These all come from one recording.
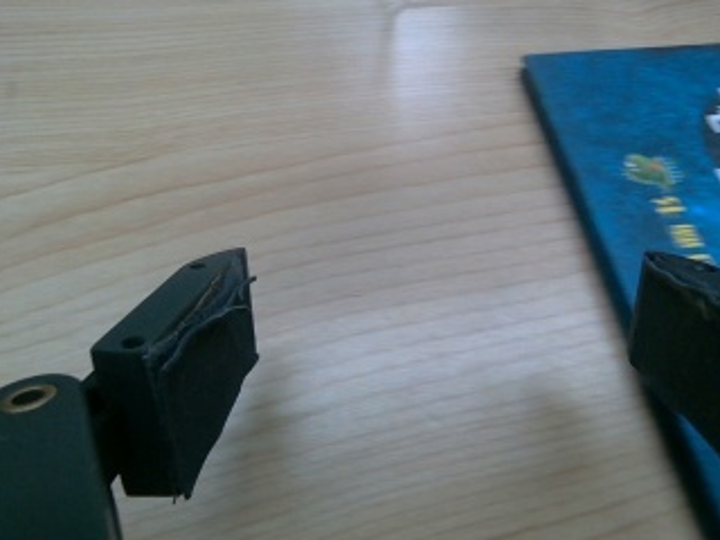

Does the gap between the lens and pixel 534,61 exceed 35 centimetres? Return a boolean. False
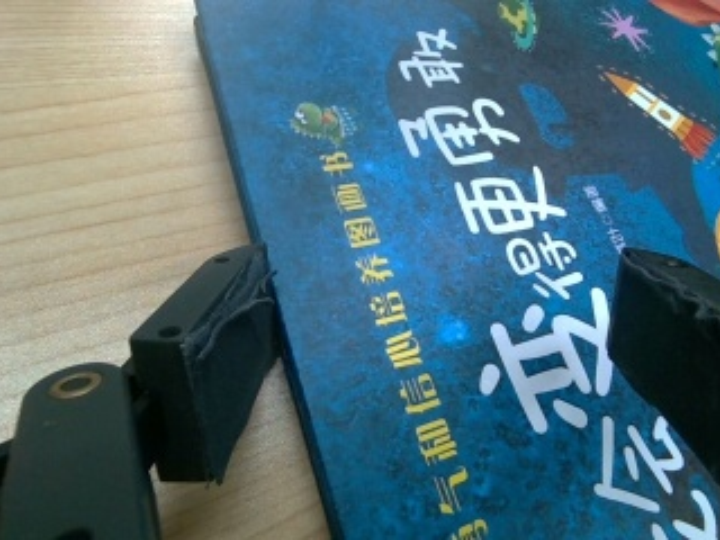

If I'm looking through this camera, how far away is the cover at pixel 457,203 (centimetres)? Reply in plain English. The cover at pixel 457,203 sits 11.1 centimetres from the camera.
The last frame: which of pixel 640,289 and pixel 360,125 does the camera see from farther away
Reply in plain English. Of pixel 640,289 and pixel 360,125, the one farther from the camera is pixel 360,125.
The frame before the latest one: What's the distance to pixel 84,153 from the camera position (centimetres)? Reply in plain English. The z-distance from the camera to pixel 84,153 is 14.8 centimetres.
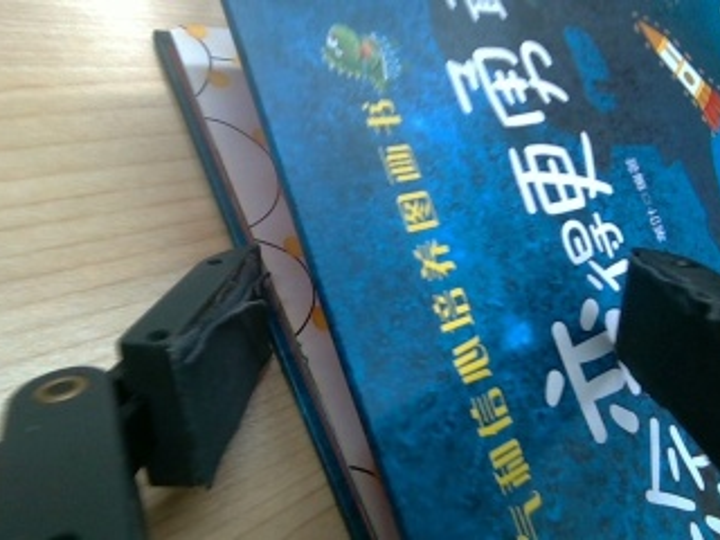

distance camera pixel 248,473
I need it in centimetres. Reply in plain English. Pixel 248,473 lies at roughly 9.4 centimetres from the camera.
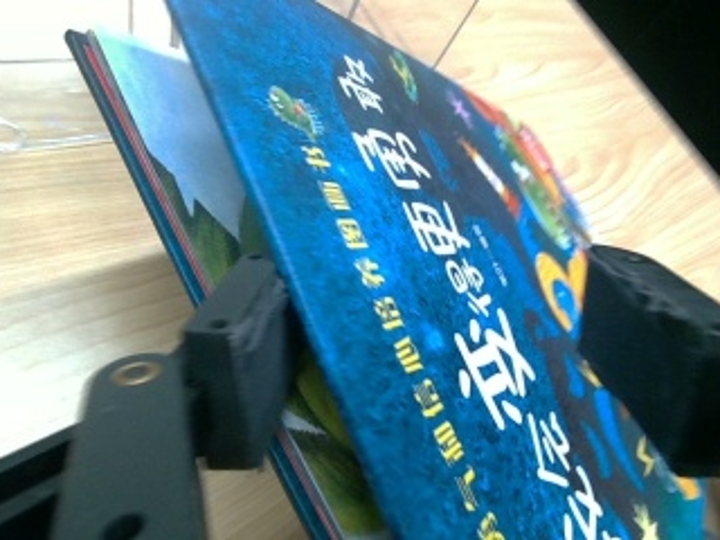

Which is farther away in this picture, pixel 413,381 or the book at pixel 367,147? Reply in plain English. Comparing how far pixel 413,381 and the book at pixel 367,147 are from the camera, the farther is the book at pixel 367,147.
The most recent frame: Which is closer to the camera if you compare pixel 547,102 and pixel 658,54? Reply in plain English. Between pixel 547,102 and pixel 658,54, the one more in the foreground is pixel 547,102.
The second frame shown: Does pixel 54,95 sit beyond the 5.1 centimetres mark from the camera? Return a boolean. True
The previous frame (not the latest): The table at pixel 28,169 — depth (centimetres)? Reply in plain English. In camera coordinates, the table at pixel 28,169 has a depth of 10.8 centimetres.
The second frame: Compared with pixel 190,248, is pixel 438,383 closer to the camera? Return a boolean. True
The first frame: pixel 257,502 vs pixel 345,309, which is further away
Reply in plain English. Ranking pixel 257,502 and pixel 345,309 by depth, the farther comes out as pixel 345,309.
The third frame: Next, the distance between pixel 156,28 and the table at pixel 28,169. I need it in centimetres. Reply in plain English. The Euclidean distance from pixel 156,28 to the table at pixel 28,169 measures 5.8 centimetres.
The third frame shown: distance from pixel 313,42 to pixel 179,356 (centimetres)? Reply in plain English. As the crow flies, pixel 313,42 to pixel 179,356 is 6.4 centimetres.
